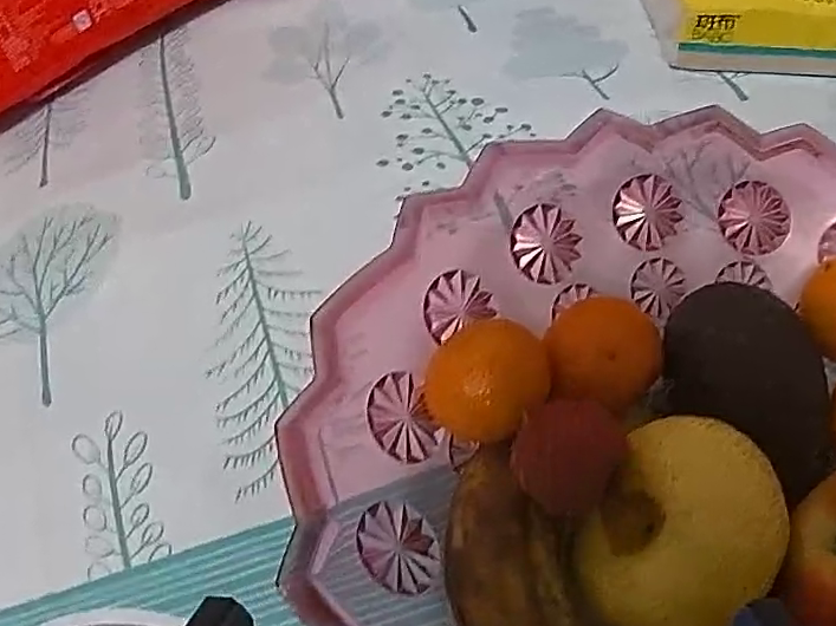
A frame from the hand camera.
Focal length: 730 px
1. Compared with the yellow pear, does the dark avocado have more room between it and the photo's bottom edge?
yes
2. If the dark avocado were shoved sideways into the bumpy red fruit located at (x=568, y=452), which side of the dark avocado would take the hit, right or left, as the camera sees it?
left
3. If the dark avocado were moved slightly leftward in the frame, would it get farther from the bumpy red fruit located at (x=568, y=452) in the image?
no
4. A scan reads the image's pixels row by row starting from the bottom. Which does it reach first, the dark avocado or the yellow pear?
the yellow pear
